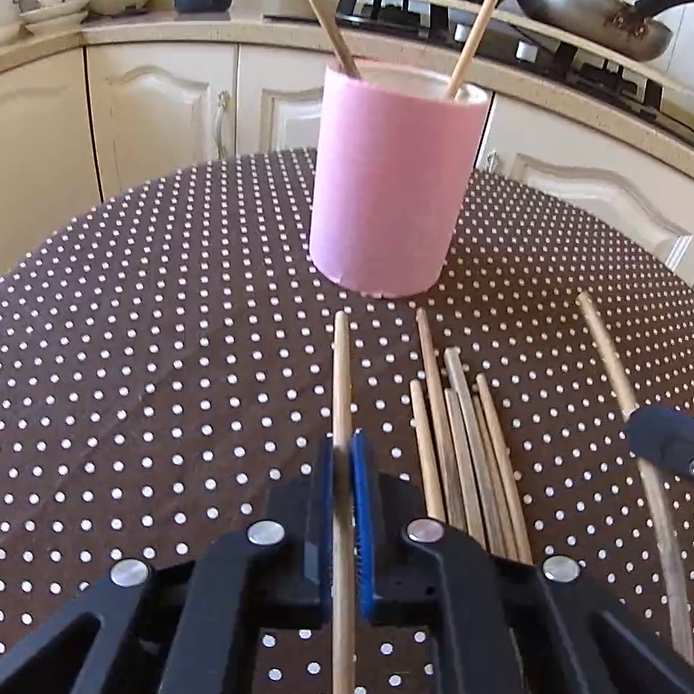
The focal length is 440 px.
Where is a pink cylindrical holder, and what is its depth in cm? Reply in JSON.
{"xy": [391, 186], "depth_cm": 19.5}
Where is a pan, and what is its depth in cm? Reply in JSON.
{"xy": [605, 14], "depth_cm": 45.6}
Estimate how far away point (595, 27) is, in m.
0.489
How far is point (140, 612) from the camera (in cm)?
5.8
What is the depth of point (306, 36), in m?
0.538
